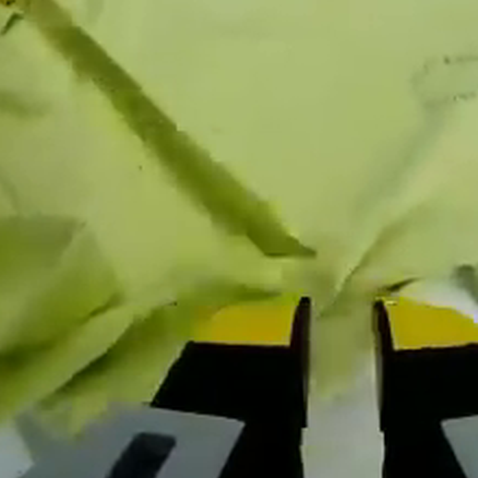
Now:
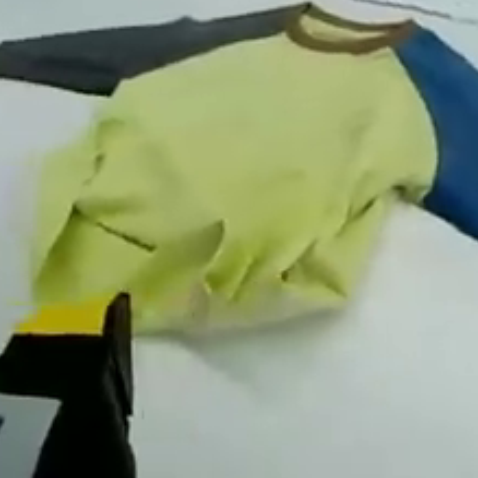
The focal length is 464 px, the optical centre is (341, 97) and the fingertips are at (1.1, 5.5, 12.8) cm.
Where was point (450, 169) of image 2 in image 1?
out of view
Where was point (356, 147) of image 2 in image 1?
[432, 133]
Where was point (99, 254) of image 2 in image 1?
out of view
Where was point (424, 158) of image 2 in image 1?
out of view
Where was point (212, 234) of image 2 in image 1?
[62, 234]
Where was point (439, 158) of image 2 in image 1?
out of view
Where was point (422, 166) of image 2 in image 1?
out of view
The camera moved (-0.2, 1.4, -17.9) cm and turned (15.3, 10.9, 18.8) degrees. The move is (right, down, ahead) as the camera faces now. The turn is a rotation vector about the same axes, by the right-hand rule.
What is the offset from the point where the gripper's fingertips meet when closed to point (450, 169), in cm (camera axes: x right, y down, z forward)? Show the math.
In image 1: out of view, so can't triangulate
Depth by eye ≈ 31.6 cm
Right of the camera ≈ 7.7 cm
Down from the camera ≈ 5.0 cm
Offset = (right, down, depth) − fingertips = (7.7, 5.0, 31.6) − (1.1, 5.5, 12.8) = (6.6, -0.5, 18.8) cm
Is that point where the fingertips would close? no
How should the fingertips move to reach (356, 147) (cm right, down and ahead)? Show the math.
In image 1: (432, 133)
Lens distortion: small
With the camera's turn undone = (432, 133) rotated by (-15.3, -10.9, -18.8) degrees = (374, 241)
Shift in y = 241 − 147 = 94 px
Pixels from centre = 241 − 97 = 144 px
Depth = (focal length × move down − pixels from centre × move ahead) ÷ shift = (464 × 1.4 − 144 × (-17.9)) ÷ 94 = (649.6 − (-2577.6)) ÷ 94 = 3227.2 ÷ 94 = 34.3 cm
Right of the camera = (x − centre x) × depth ÷ focal length = (356 − 341) × 34.3 ÷ 464 = 1.1 cm
Down from the camera = (y − centre y) × depth ÷ focal length = (147 − 97) × 34.3 ÷ 464 = 3.7 cm
Offset = (right, down, depth) − fingertips = (1.1, 3.7, 34.3) − (1.1, 5.5, 12.8) = (0.0, -1.8, 21.5) cm
Is that point where the fingertips would close? no
